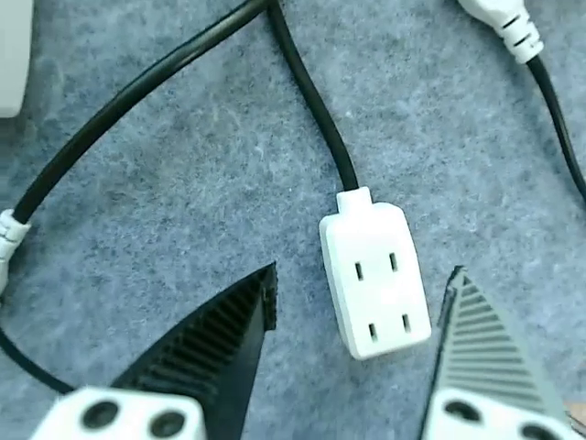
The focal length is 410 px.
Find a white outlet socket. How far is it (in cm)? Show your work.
Location: (375, 285)
Opposite edges: (354, 190), (392, 351)
Apparent size = sqrt((392 - 354)^2 + (351 - 190)^2) = 165 px
Physical size: about 5.9 cm
Distance from the camera = focal length * physical size / apparent size = 410 * 5.9 / 165 = 14.7 cm
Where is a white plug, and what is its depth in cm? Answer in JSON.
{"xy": [499, 18], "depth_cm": 14.3}
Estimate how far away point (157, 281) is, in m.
0.154
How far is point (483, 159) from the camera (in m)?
0.160
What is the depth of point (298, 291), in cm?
16.0
